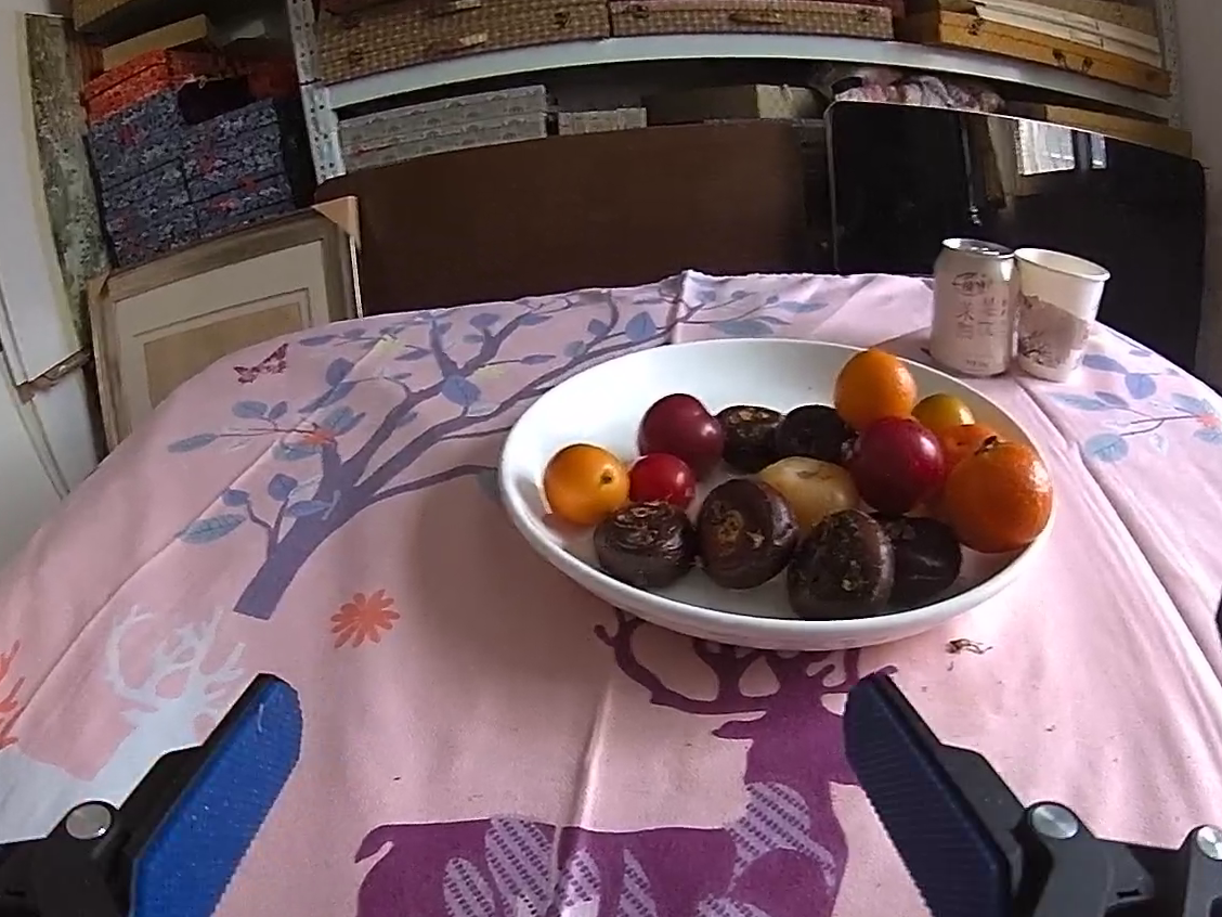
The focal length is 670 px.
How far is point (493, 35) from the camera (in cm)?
95.5
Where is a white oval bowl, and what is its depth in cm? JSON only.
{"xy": [598, 409], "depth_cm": 36.1}
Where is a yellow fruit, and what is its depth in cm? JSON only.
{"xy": [808, 482], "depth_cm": 24.8}
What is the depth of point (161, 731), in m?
0.217
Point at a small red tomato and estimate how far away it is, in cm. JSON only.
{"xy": [661, 477], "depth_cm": 27.9}
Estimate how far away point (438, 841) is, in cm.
17.9
